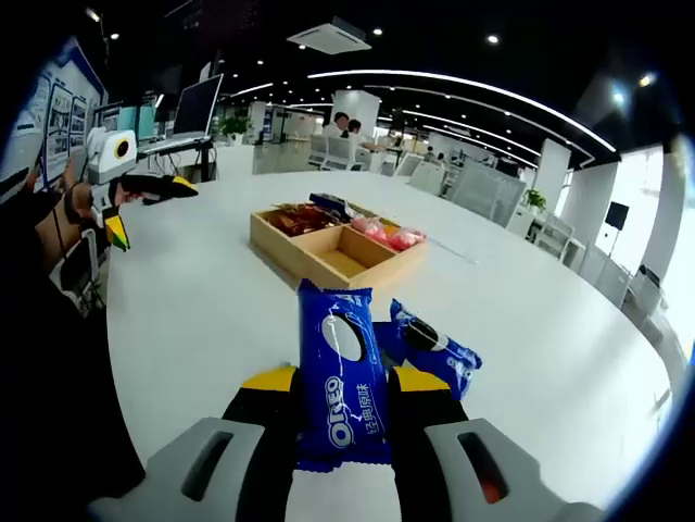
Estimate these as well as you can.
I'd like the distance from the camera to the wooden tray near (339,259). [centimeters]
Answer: 33.5
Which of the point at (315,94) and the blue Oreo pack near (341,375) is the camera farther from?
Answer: point at (315,94)
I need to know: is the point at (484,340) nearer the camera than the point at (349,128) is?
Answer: Yes
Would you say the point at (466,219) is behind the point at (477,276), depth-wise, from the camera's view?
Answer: Yes
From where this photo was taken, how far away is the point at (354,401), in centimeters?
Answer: 8.3
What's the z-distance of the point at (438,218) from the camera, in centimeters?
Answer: 66.6
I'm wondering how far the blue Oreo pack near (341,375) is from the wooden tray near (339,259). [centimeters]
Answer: 25.0
